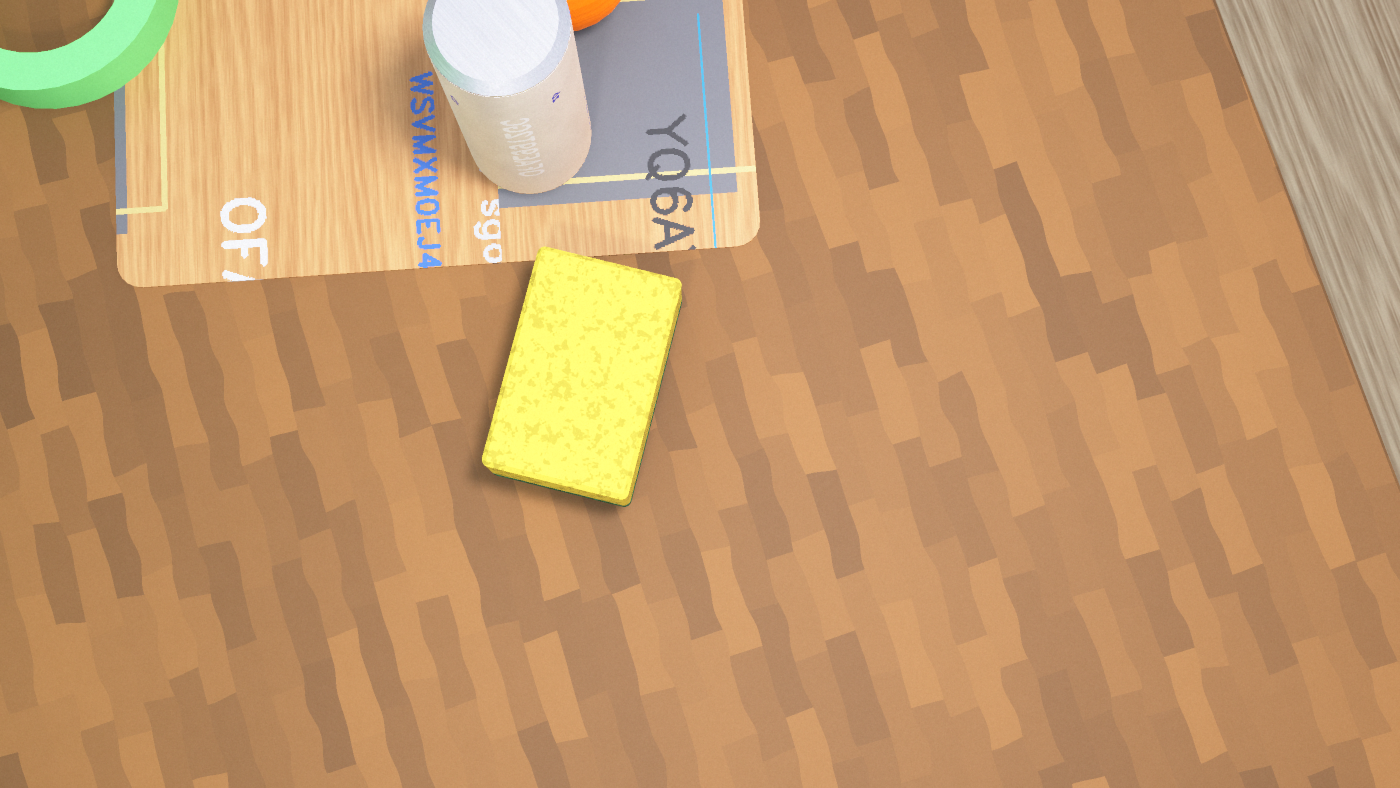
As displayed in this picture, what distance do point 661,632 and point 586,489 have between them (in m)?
0.072

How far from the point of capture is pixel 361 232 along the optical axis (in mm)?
718

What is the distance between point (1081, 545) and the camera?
0.700 m

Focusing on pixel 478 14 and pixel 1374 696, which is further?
pixel 1374 696

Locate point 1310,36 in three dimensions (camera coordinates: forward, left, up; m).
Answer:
(1.652, -0.605, 0.354)

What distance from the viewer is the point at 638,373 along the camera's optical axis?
67.3cm

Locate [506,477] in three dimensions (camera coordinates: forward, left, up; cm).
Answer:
(69.9, 8.1, -3.5)

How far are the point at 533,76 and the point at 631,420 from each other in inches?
5.89

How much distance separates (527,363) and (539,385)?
10mm

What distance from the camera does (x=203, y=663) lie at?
0.690 m

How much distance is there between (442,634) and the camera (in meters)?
0.692

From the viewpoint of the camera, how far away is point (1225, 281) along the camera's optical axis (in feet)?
2.355

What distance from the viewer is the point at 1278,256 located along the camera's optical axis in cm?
72.0

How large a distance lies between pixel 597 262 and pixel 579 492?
3.71 inches

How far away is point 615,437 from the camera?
2.195ft

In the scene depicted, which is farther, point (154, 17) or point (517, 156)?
point (154, 17)

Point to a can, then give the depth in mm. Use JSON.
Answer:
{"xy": [512, 87], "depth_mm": 591}

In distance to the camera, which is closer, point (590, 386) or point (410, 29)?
point (590, 386)
